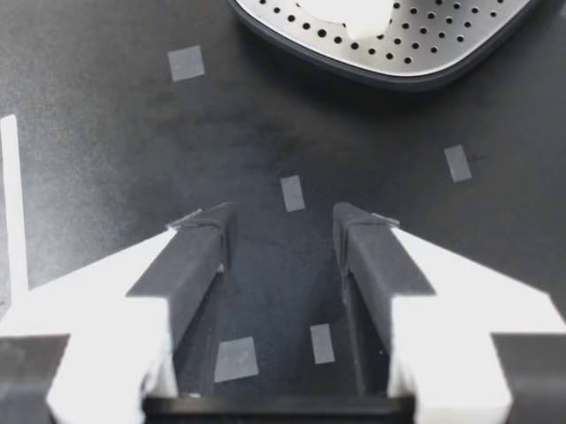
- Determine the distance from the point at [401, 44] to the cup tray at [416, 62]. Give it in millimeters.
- about 11 mm
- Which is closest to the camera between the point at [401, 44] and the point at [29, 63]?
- the point at [401, 44]
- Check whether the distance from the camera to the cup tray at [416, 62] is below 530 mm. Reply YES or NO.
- YES
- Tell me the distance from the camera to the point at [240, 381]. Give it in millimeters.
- about 285 mm
